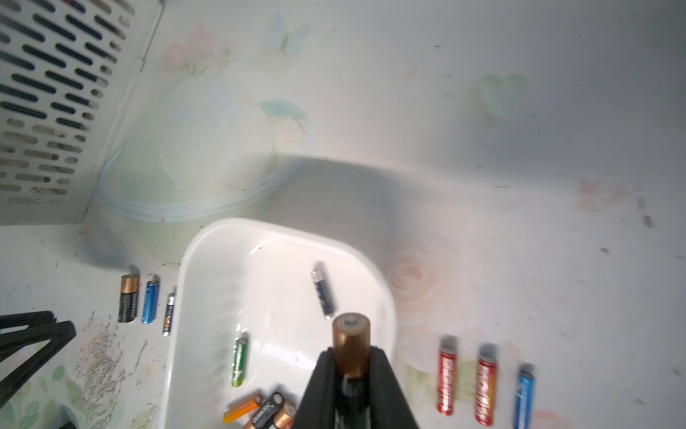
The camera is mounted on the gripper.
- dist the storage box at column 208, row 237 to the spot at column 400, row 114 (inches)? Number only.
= 7.4
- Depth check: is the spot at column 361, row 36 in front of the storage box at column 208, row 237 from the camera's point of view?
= No.
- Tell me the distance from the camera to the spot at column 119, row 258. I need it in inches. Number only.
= 11.4
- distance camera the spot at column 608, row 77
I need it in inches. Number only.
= 7.1
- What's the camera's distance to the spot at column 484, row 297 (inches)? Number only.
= 7.9
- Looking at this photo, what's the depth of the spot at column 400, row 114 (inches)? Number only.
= 8.4
